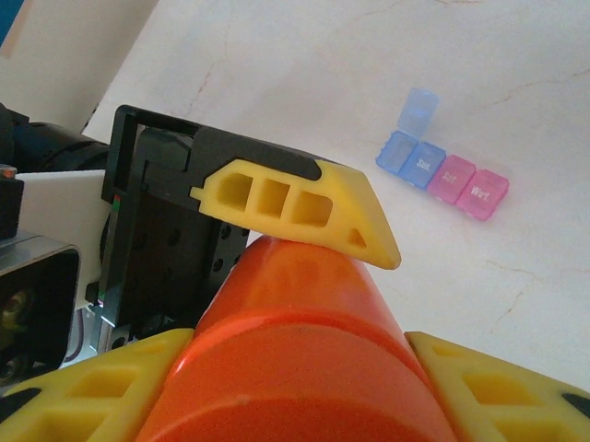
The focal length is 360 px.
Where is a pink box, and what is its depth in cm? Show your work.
Position in the image: (455, 172)
Edge pixels: (439, 198), (464, 159)
Size in the image = sqrt((464 - 439)^2 + (198 - 159)^2) = 46 px
Physical size: about 4.0 cm
Distance from the camera = focal length * physical size / size in the image = 360 * 4.0 / 46 = 31.3 cm
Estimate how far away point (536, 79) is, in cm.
32.0
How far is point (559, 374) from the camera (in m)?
0.280
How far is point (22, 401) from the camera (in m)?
0.061
